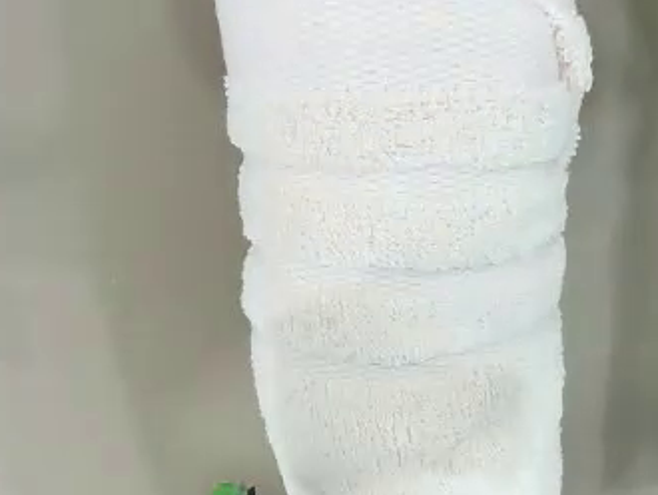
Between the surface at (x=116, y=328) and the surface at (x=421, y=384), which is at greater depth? surface at (x=116, y=328)
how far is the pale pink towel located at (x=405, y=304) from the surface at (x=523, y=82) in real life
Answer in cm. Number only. 4.8
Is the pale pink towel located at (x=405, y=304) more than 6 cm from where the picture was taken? yes
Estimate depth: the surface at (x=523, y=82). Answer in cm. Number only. 12.4
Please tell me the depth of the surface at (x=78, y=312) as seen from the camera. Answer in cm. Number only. 19.4
